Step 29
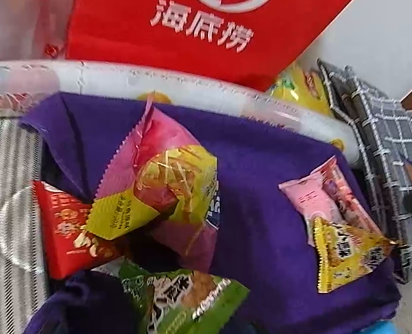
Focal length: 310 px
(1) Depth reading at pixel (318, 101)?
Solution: The depth is 431 mm.
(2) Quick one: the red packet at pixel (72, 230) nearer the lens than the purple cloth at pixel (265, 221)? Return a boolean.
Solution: True
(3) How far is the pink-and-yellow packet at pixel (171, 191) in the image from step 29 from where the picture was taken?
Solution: Approximately 166 mm.
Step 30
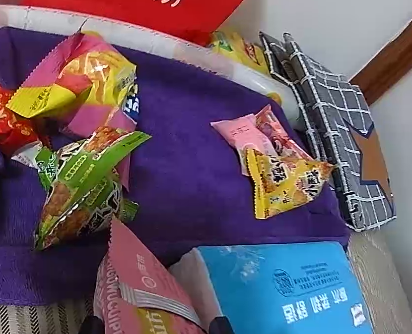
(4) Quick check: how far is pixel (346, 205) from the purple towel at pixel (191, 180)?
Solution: approx 228 mm
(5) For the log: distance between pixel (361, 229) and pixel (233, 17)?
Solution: About 377 mm, straight-line.
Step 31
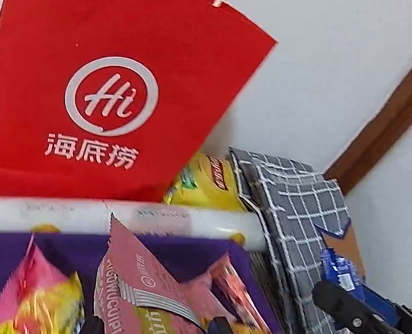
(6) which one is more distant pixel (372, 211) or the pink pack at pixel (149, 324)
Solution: That's pixel (372, 211).
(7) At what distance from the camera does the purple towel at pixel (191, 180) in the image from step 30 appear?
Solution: I'd say 248 mm.
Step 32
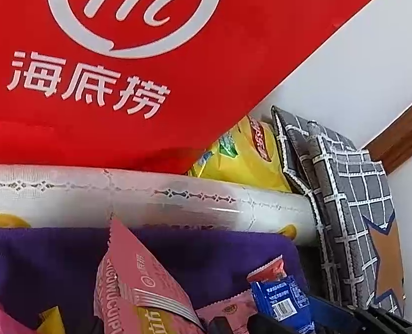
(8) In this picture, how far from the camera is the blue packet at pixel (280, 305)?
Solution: That's 187 mm.
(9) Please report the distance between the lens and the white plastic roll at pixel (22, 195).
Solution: About 138 mm.
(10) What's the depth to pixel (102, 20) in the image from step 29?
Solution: I'd say 238 mm.
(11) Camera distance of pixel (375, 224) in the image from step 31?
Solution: Estimated at 619 mm.
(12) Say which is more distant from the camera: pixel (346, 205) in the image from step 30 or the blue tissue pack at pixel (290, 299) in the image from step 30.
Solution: Pixel (346, 205) in the image from step 30.
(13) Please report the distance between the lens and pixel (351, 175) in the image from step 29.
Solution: 350 mm, roughly.
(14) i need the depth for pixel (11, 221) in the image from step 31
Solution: Pixel (11, 221) in the image from step 31 sits about 235 mm away.
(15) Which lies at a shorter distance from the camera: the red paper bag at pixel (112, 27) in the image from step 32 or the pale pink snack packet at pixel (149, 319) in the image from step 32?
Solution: The pale pink snack packet is closer to the camera.
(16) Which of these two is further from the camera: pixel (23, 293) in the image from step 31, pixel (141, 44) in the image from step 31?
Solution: Looks like pixel (141, 44) in the image from step 31.
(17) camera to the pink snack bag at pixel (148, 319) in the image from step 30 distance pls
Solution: I'd say 91 mm.
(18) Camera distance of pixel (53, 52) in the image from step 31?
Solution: It's 213 mm away.
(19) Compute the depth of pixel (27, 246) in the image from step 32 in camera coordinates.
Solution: I'd estimate 140 mm.
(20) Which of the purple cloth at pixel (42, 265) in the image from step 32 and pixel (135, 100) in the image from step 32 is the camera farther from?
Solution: Pixel (135, 100) in the image from step 32 is the farther one.
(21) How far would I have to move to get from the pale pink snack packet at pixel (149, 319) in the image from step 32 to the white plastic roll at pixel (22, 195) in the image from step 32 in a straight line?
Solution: The distance is about 100 mm.
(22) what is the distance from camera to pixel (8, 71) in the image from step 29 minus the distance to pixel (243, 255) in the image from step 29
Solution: Looks like -49 mm.
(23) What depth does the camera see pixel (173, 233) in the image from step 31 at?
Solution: Its depth is about 343 mm.
